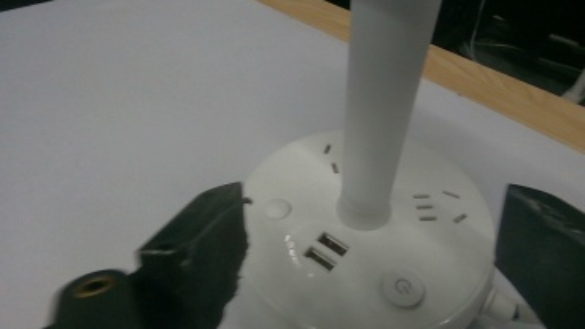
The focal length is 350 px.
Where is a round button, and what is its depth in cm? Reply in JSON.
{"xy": [402, 288], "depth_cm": 12.8}
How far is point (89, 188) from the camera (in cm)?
19.5
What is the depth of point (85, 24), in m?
0.33
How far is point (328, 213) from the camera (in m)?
0.15
